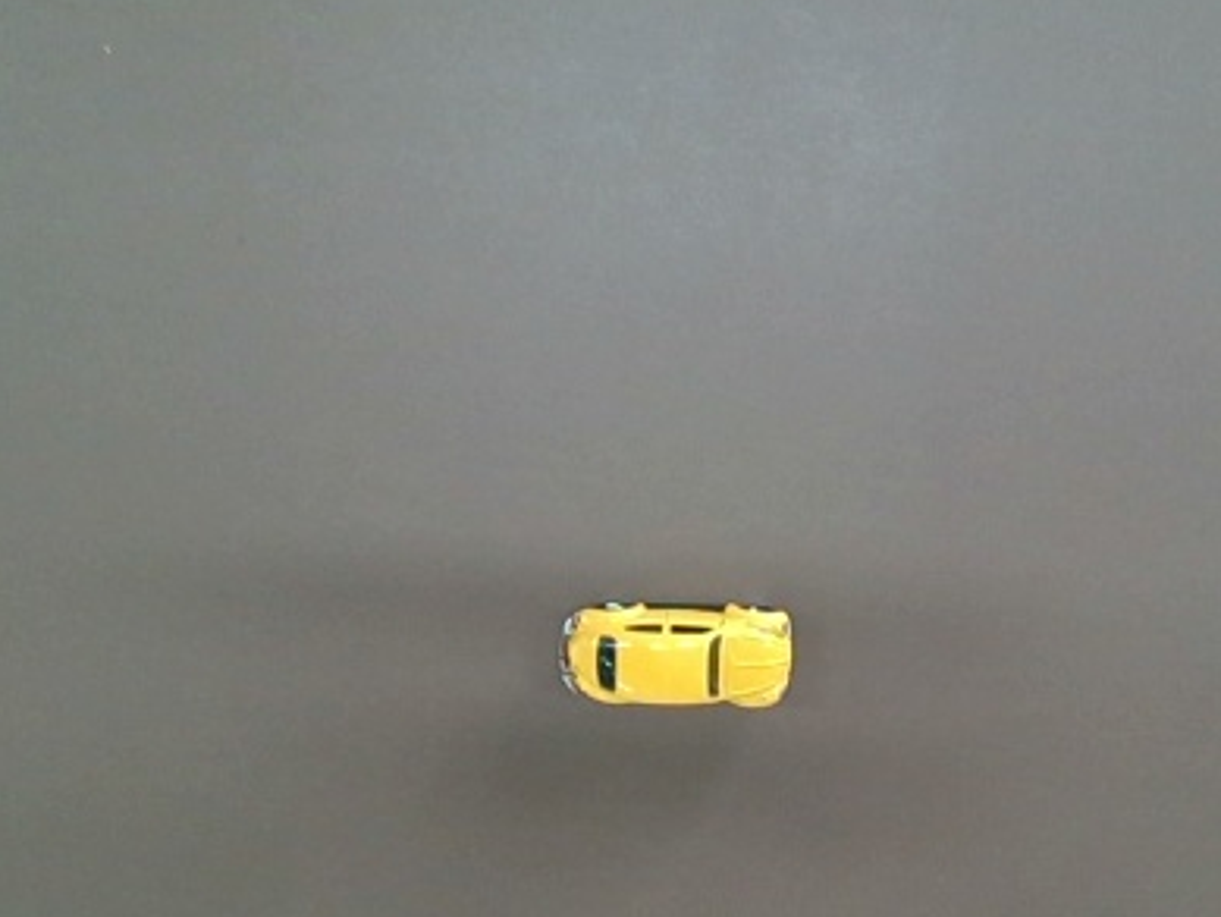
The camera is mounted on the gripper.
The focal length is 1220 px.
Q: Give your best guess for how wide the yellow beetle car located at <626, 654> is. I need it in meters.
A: 0.047 m
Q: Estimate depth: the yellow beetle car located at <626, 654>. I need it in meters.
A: 0.560 m
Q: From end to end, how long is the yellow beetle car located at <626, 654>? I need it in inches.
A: 4.3 in
